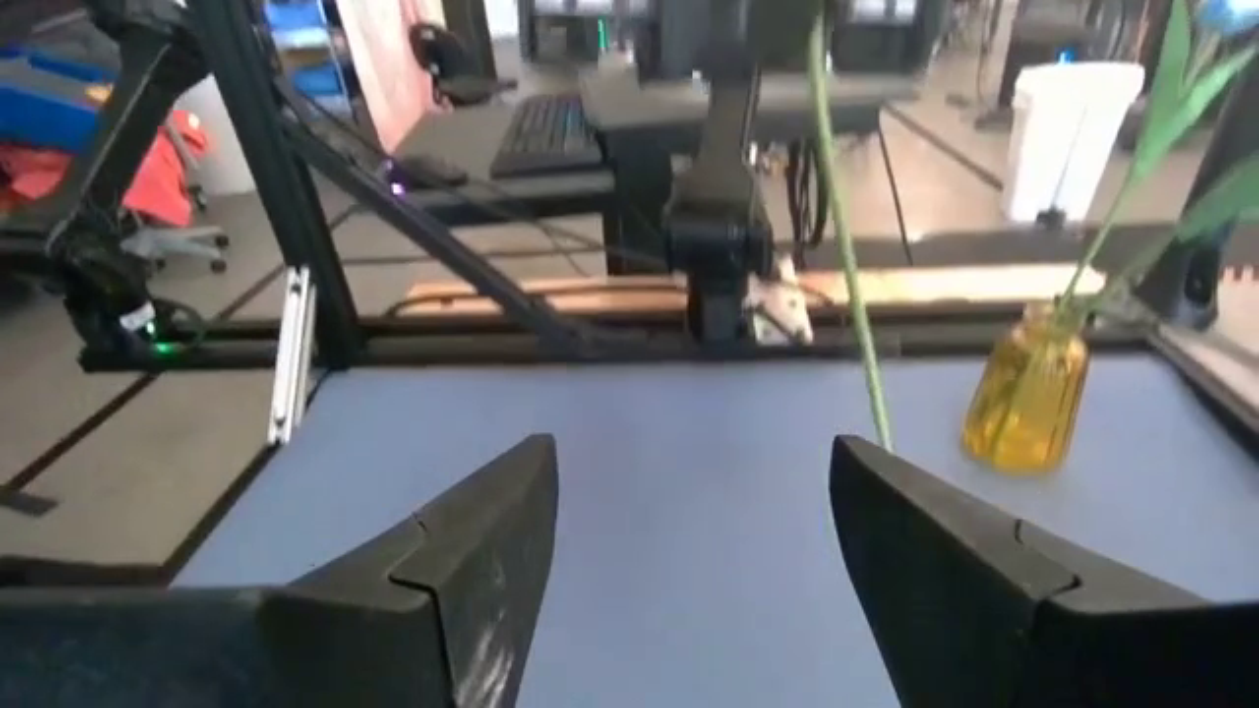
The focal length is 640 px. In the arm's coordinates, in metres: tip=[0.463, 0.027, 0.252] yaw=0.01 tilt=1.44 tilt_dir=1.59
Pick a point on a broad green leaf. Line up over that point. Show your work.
Broad green leaf: at (1165, 130)
Going straight down, the gripper lands: below the image
Error right in the image ≈ 0.295 m
Error up in the image ≈ 0.297 m
Image right, in the arm's axes = (cos(yaw), sin(yaw)) = (cos(0.01), sin(0.01)) = (1.000, 0.010)
Image up, in the arm's axes = (-sin(yaw), cos(yaw)) = (-0.010, 1.000)
Move = error right × image right + error up × image up = 0.295 × (1.000, 0.010) + 0.297 × (-0.010, 1.000) = (0.292, 0.300) m
Goal = tip + move = (0.463, 0.027) + (0.292, 0.300) = (0.755, 0.327) m
Length of the move = √(0.292² + 0.300²) = 0.419 m
Lined up before moving (within 0.02 m)? 0.419 ≥ 0.02, so no
